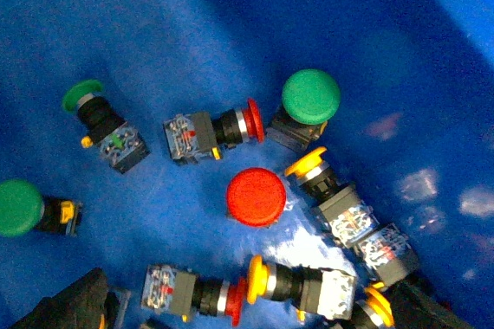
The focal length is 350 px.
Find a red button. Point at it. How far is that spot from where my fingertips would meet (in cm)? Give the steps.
Where the fingertips would meet: at (246, 282), depth ≈ 10.2 cm
Red button: at (256, 193), depth ≈ 21.8 cm
Forward = object depth - fingertip depth = 21.8 - 10.2 = 11.6 cm
Right of the fingertips ≈ 1.6 cm
Down from the fingertips ≈ -3.1 cm
Straight-line distance = sqrt(forward^2 + right^2 + down^2) = sqrt(11.6^2 + 1.6^2 + (-3.1)^2) = 12.1 cm
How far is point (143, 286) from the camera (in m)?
0.26
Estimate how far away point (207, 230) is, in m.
0.29
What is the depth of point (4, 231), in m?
0.23
